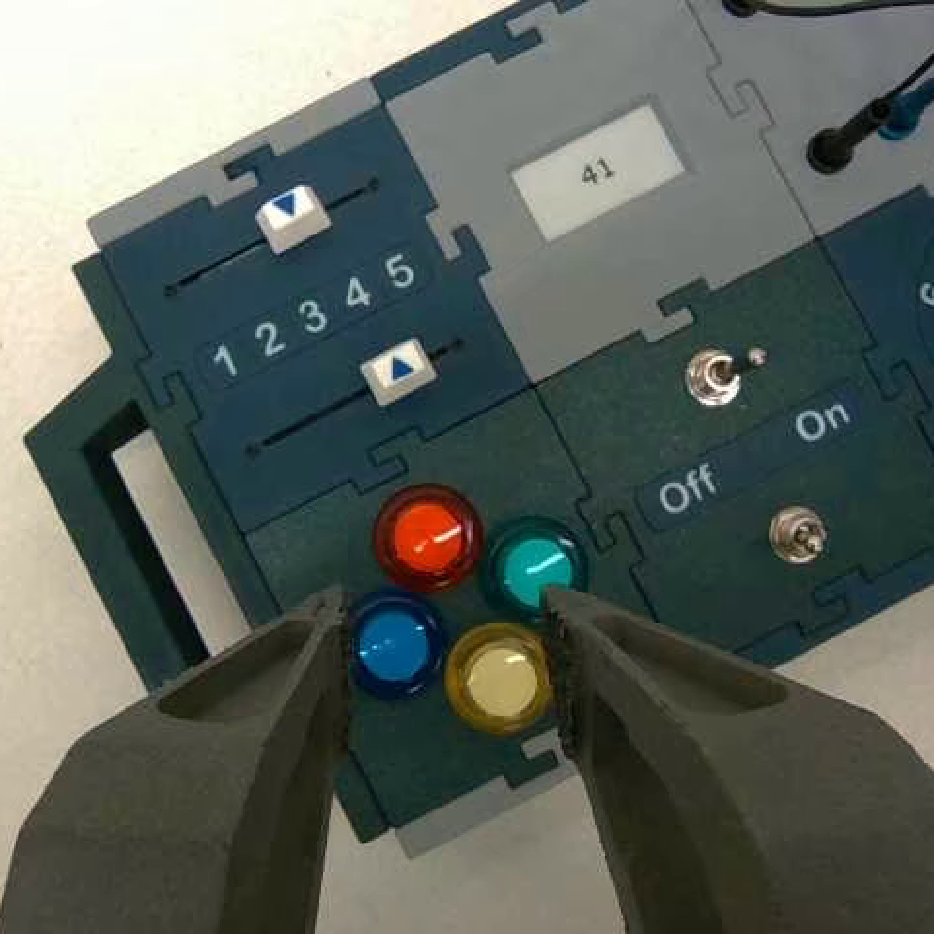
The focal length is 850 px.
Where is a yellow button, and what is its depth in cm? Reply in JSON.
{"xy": [499, 680], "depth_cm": 24.7}
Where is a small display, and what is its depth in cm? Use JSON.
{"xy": [598, 176], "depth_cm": 26.2}
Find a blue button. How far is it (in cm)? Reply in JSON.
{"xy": [395, 650], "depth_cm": 24.7}
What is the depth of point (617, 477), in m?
0.26
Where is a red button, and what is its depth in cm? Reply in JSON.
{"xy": [429, 539], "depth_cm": 24.8}
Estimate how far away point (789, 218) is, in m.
0.26
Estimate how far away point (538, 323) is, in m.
0.26
